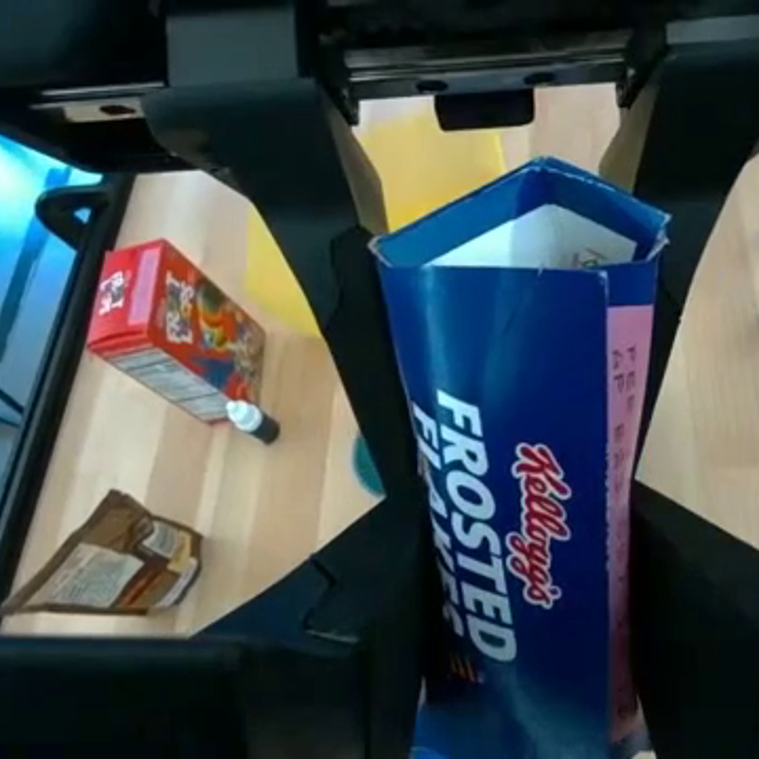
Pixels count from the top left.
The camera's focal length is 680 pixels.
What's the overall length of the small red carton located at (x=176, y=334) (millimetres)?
~123 mm

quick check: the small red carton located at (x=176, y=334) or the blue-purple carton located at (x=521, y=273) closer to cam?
The blue-purple carton

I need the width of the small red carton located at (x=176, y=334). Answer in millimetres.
~79 mm

